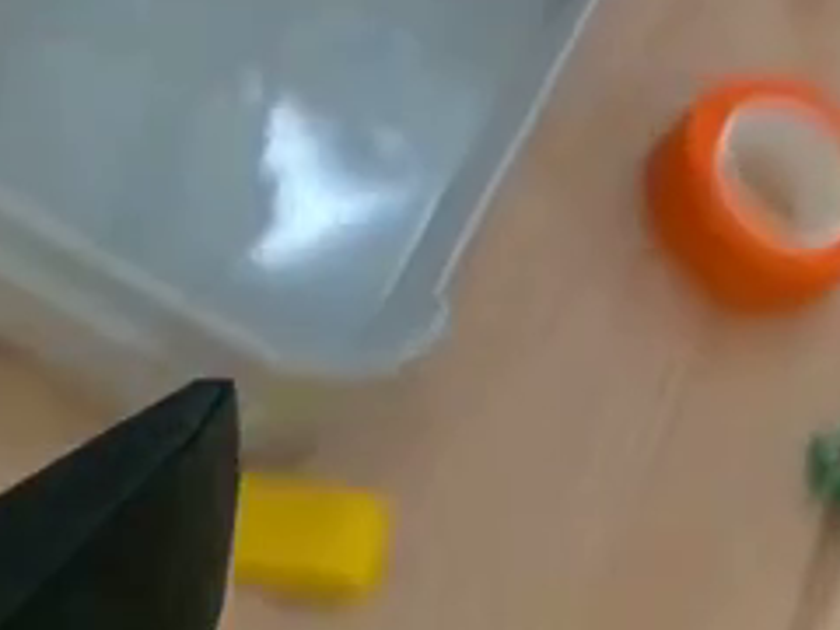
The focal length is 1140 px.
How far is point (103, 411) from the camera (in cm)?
24.0
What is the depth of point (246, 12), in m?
0.296
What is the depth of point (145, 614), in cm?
8.2
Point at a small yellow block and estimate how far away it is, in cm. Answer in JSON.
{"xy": [309, 523], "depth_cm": 22.2}
